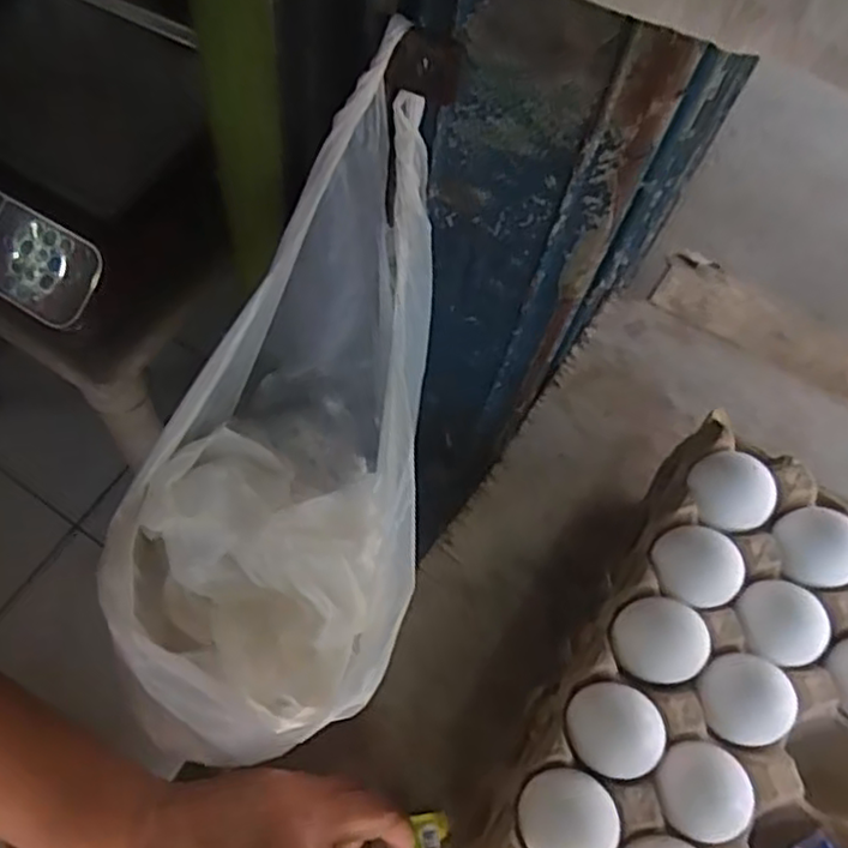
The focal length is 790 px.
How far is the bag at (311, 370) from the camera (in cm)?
35.9
